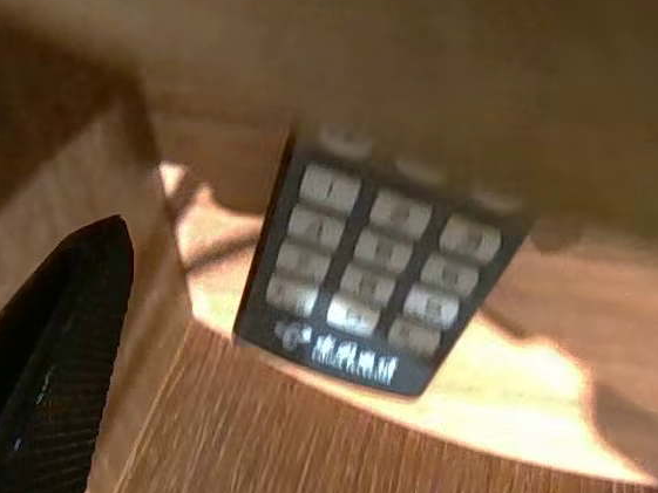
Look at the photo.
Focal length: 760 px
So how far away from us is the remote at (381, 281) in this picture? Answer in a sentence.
I'd estimate 15.6cm.

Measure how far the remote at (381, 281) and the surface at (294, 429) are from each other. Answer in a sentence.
It's about 8.4cm.

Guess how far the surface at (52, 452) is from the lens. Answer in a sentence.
The surface at (52, 452) sits about 8.3cm away.

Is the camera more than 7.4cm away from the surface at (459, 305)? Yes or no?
yes

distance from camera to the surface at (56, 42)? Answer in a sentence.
It's 12.9cm away.

